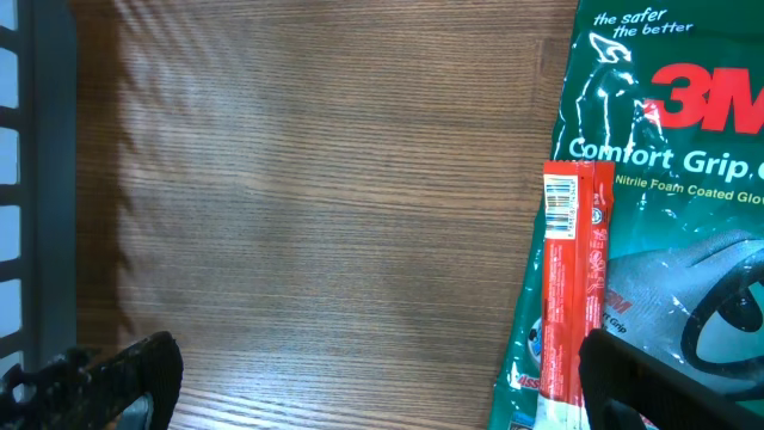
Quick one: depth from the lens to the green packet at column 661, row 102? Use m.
Roughly 0.181 m.
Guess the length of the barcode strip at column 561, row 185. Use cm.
Roughly 3.1 cm.
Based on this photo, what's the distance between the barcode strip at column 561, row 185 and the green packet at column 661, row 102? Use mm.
Roughly 59 mm.
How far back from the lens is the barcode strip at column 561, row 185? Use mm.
Roughly 193 mm.
